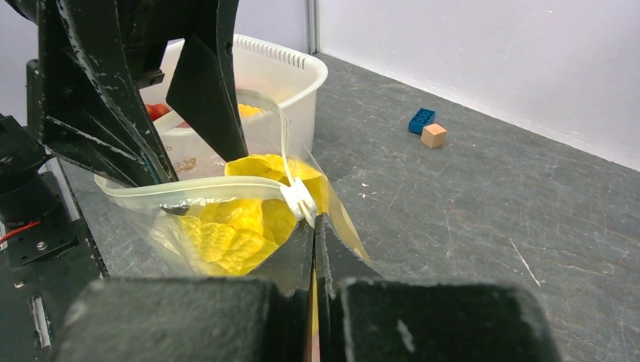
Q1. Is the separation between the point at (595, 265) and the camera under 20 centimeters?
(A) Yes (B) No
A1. (B) No

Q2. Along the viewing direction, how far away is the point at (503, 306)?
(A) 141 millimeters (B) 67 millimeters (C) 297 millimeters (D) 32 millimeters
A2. (D) 32 millimeters

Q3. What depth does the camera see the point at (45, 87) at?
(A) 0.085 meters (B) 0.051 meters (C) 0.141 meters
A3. (C) 0.141 meters

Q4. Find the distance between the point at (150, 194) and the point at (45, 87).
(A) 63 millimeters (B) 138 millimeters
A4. (A) 63 millimeters

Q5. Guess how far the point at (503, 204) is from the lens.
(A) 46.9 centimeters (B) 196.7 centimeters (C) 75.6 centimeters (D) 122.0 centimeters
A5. (A) 46.9 centimeters

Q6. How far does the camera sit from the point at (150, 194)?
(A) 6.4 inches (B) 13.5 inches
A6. (A) 6.4 inches

